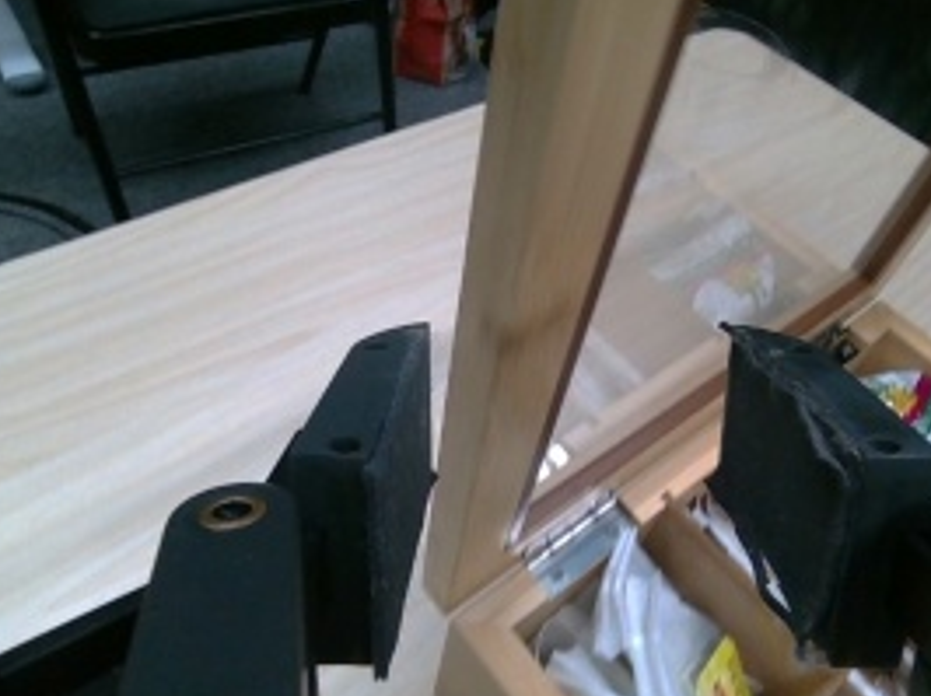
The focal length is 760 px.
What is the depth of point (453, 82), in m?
1.617
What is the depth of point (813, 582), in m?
0.079
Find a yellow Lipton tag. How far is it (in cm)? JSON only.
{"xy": [722, 687], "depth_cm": 22.1}
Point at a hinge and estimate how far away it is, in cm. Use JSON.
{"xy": [572, 550], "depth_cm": 23.0}
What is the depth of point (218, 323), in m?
0.358
